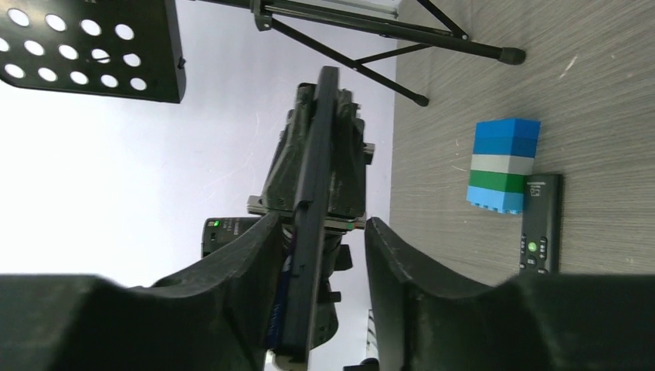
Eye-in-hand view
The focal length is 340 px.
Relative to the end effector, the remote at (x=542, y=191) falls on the right.
